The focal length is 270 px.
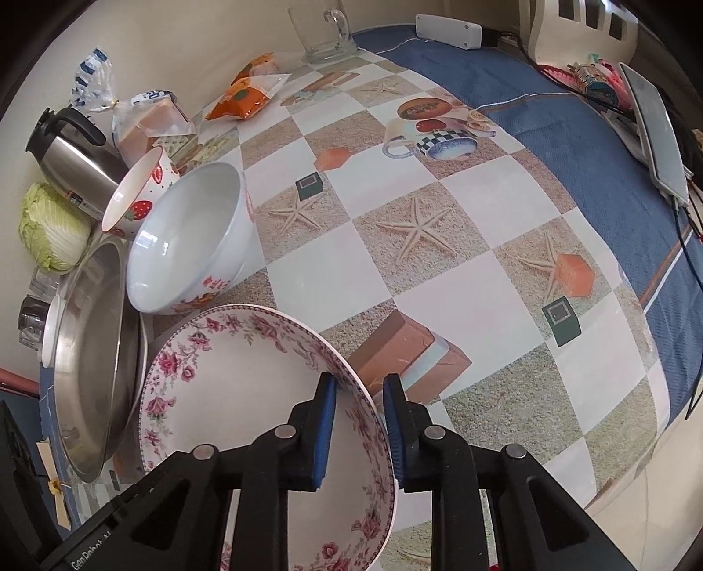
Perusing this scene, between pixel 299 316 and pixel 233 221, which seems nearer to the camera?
pixel 233 221

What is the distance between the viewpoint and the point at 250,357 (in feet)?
0.488

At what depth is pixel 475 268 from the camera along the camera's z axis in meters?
0.141

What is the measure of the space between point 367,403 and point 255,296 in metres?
0.110

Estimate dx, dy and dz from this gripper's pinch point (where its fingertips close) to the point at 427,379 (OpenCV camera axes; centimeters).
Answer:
(3.5, -0.1, 0.2)

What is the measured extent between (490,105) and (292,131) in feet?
0.642

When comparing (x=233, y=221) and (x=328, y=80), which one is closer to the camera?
(x=233, y=221)

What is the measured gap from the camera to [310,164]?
0.649 feet

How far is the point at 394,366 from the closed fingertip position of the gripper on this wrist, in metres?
0.022

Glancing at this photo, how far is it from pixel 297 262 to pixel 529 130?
0.226 meters

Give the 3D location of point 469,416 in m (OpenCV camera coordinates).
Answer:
(0.057, 0.054, 0.120)

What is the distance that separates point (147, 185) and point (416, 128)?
9.71 inches

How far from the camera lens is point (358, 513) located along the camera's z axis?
0.105 metres

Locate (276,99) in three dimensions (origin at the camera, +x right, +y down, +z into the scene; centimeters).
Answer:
(-10.3, -27.2, 26.0)

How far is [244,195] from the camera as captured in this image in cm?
13.3

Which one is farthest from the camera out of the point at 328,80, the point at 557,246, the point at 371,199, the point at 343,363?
the point at 328,80

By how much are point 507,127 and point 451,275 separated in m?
0.157

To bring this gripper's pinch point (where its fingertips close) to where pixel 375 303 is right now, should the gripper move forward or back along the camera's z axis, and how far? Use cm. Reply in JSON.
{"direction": "forward", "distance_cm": 2.0}

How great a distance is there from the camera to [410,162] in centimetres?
17.4

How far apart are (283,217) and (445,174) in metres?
0.121

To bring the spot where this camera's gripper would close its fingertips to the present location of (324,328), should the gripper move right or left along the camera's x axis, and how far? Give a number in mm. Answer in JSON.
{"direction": "left", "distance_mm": 19}

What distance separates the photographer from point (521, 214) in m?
0.142

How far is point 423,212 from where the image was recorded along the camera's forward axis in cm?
15.8

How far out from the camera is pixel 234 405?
14.7 centimetres

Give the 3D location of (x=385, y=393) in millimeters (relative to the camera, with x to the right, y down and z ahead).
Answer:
(11, 32, 101)

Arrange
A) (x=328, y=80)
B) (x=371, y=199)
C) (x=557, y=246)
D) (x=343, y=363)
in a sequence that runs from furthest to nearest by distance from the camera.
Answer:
(x=328, y=80) → (x=371, y=199) → (x=557, y=246) → (x=343, y=363)
